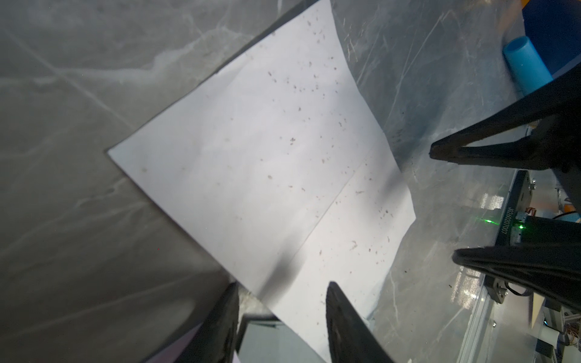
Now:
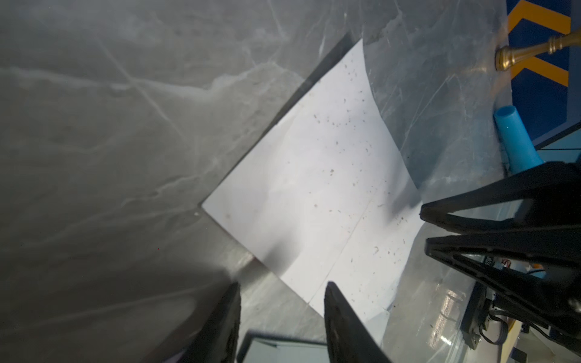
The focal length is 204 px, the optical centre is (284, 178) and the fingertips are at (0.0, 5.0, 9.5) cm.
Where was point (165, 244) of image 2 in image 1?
[133, 240]
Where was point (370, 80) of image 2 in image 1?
[344, 32]
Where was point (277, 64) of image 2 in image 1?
[229, 29]
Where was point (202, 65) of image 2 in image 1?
[138, 43]
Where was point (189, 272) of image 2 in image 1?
[166, 266]
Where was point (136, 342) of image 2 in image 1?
[123, 341]
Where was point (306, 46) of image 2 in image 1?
[261, 3]
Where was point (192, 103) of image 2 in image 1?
[134, 88]
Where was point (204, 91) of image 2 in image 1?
[146, 72]
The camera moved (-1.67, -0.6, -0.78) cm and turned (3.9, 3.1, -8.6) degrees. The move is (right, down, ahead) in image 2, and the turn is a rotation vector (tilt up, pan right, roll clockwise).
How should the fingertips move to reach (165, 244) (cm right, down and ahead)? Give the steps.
In image 1: (133, 240)
Lens distortion: small
Without the rotation = (133, 240) rotated by (-3.9, -3.1, 8.6) degrees = (103, 233)
Disparity in x = 103 - 165 = -62 px
Pixels from centre = 103 - 284 = -181 px
Depth = (focal length * move right - pixels from centre * move ahead) / disparity = (204 * (-1.67) - (-181) * (-0.78)) / (-62) = (-340.68 - 141.18) / (-62) = -481.86 / (-62) = 7.8 cm
Right of the camera = (x - centre x) * depth / focal length = (165 - 284) * 7.8 / 204 = -4.5 cm
Down from the camera = (y - centre y) * depth / focal length = (244 - 178) * 7.8 / 204 = 2.5 cm
Offset = (right, down, depth) - fingertips = (-4.5, 2.5, 7.8) - (0.0, 5.0, 9.5) = (-4.5, -2.5, -1.7) cm
Between the fingers? no
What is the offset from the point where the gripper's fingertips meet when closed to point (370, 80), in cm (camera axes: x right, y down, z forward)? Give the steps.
In image 1: (344, 32)
Lens distortion: small
Without the rotation = (344, 32) rotated by (-3.9, -3.1, 8.6) degrees = (349, 63)
Disparity in x = 349 - 370 = -21 px
Pixels from centre = 349 - 284 = 65 px
Depth = (focal length * move right - pixels from centre * move ahead) / disparity = (204 * (-1.67) - 65 * (-0.78)) / (-21) = (-340.68 - (-50.7)) / (-21) = -289.98 / (-21) = 13.8 cm
Right of the camera: about 5.8 cm
Down from the camera: about -6.2 cm
Offset = (right, down, depth) - fingertips = (5.8, -6.2, 13.8) - (0.0, 5.0, 9.5) = (5.8, -11.2, 4.3) cm
Between the fingers? no
